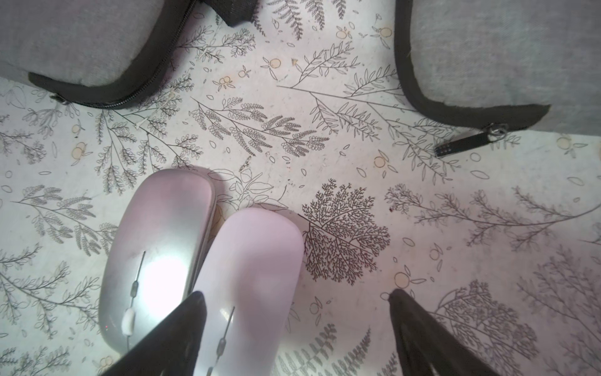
> The zipper located at (495, 131): still ahead of the fingertips after they advance 0.1 meters in the direction they face? Answer yes or no.
no
> How much more must the gripper move forward for its fingers to be level with the fern-print cloth located at (278, 106)? Roughly is fine.
0.11 meters
> how much do we shift the wrist sideways to center the fingers on the zipper located at (495, 131)
Roughly is fine.
right 0.12 meters
> How far past the fingertips, in the pointing direction, is the silver mouse located at (157, 253)? Roughly is fine.
0.04 meters
> The gripper should point straight at the fern-print cloth located at (278, 106). How far must it move in each in-plane direction? Roughly is fine.
left 0.02 meters; up 0.07 meters
> The silver mouse located at (157, 253) left of the gripper? Answer yes or no.
yes
> what's the side-to-side gap from the fingers to the white mouse located at (247, 279)
Roughly is fine.
left 0.03 meters
> how far away is the white mouse located at (247, 279) from the camera in this shot
Roughly is fine.
0.12 meters
